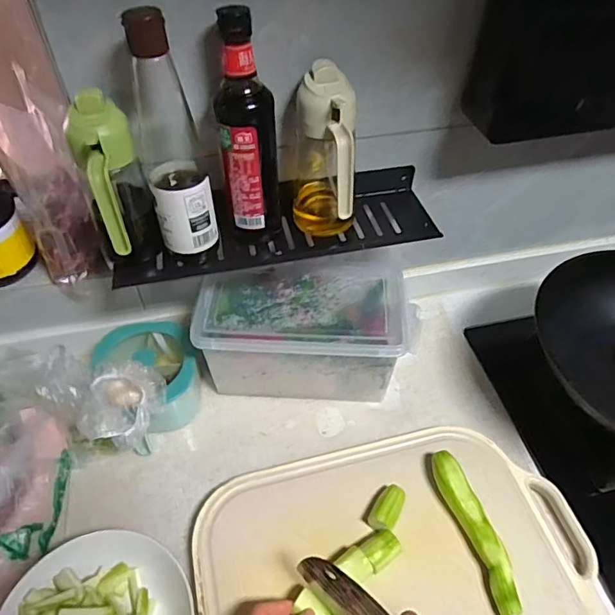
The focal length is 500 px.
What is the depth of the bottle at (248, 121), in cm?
53.6
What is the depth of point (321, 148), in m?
0.532
